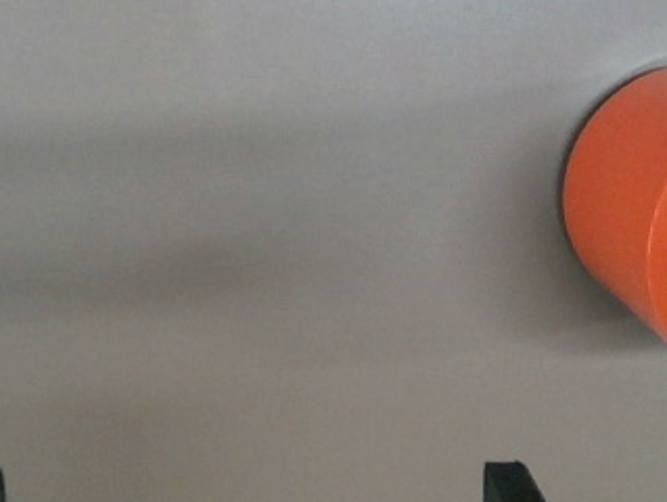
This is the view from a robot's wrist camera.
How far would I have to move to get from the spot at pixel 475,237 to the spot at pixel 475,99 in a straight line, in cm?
Close to 10.4 centimetres.
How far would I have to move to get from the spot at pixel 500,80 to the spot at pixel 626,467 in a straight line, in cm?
Close to 32.7 centimetres.
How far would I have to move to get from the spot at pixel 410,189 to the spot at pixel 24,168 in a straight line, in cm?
Close to 29.4 centimetres.
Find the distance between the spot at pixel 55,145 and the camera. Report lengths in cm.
Around 59.9 centimetres.
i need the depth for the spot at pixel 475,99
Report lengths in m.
It's roughly 0.587 metres from the lens.
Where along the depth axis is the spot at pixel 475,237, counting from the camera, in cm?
It's about 61.6 centimetres away.
